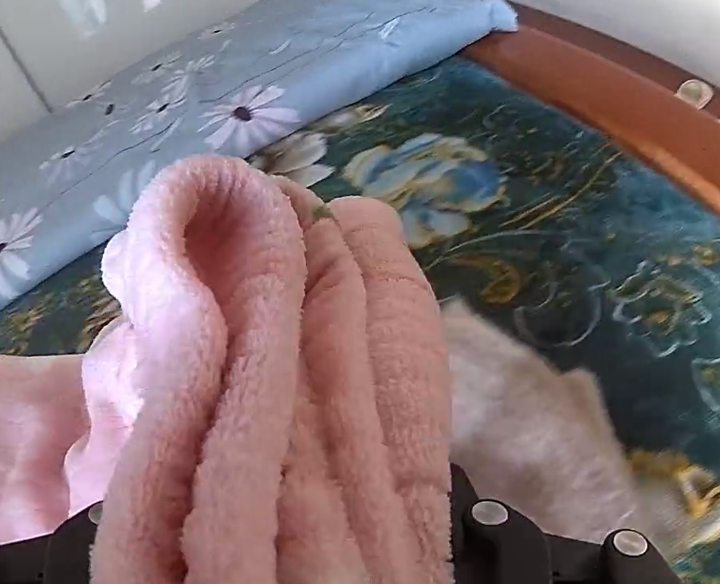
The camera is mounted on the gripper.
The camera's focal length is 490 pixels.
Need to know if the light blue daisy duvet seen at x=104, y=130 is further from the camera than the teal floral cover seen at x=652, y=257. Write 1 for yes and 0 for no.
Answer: 1
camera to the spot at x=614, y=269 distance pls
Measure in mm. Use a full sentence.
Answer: Relative to the camera, the spot at x=614, y=269 sits at a depth of 353 millimetres.
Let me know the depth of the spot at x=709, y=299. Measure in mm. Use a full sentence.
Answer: The spot at x=709, y=299 has a depth from the camera of 305 millimetres.
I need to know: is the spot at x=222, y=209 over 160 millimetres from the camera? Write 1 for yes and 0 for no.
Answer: 0
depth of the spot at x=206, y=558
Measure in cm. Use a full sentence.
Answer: From where the picture was taken, the spot at x=206, y=558 is about 5.5 centimetres away.
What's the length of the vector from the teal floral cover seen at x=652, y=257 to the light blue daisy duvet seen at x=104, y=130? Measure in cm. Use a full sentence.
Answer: The distance separating the teal floral cover seen at x=652, y=257 and the light blue daisy duvet seen at x=104, y=130 is roughly 97.9 centimetres.
